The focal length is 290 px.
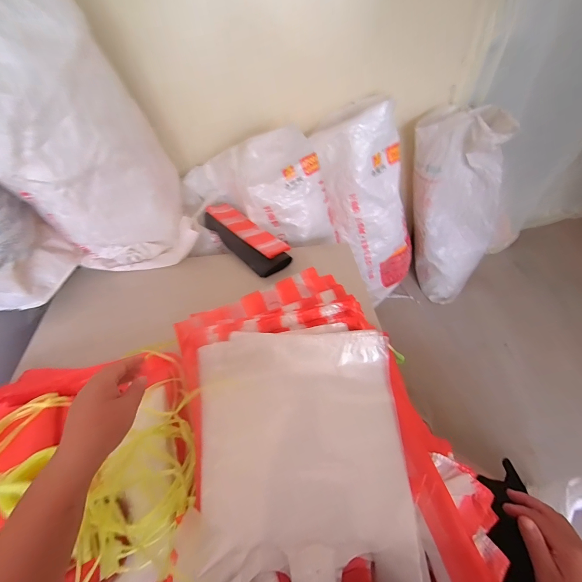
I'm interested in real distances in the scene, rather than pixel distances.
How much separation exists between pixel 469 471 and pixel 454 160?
842 mm

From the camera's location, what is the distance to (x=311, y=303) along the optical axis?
55.9cm

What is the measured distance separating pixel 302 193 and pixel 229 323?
0.483 meters

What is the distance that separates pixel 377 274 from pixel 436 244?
0.243m

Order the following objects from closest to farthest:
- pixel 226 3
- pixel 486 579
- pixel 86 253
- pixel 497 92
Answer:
pixel 486 579 → pixel 86 253 → pixel 226 3 → pixel 497 92

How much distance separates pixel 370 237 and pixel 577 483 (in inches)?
30.14

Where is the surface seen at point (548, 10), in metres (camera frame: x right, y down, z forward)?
(0.870, -0.948, 0.973)

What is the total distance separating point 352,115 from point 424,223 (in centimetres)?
45.9

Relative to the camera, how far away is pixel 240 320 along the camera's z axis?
51.5 cm

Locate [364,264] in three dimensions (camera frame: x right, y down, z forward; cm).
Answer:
(27.5, -9.8, 107.3)

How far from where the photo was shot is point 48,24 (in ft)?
1.586

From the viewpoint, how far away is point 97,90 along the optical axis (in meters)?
0.554

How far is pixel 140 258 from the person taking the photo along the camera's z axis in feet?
2.507

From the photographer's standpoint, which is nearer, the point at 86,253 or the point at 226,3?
the point at 86,253

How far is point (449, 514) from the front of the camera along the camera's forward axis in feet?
1.220

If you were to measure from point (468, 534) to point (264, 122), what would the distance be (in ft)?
4.699

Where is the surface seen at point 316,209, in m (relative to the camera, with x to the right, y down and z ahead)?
(0.077, -0.244, 0.865)

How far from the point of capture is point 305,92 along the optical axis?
115.8 centimetres

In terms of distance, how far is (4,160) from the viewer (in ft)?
1.595

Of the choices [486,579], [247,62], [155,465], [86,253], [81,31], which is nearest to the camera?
[486,579]

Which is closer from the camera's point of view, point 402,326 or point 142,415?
point 142,415

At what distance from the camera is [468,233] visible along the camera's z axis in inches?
40.76

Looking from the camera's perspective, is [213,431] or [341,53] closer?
[213,431]
